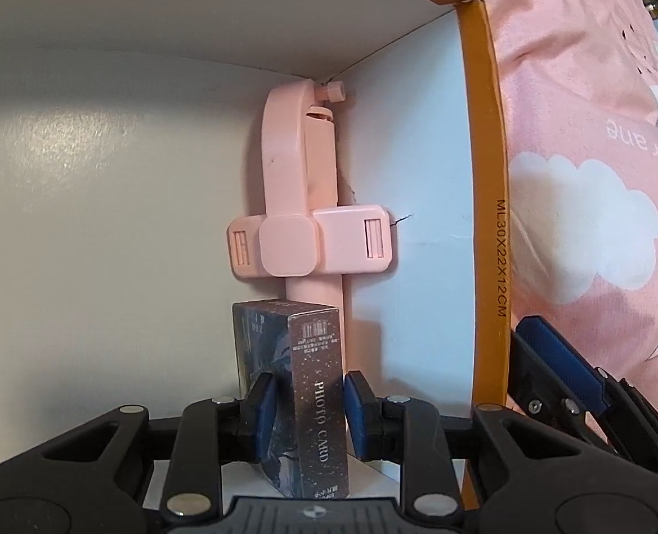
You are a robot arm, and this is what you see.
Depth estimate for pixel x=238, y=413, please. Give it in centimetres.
about 10.4 cm
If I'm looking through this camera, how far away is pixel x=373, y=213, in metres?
about 0.172 m
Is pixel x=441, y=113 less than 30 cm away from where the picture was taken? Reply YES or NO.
YES
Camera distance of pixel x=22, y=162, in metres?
about 0.141 m
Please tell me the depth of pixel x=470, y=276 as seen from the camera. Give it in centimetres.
about 14.5 cm
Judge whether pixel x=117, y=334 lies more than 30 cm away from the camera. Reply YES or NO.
NO
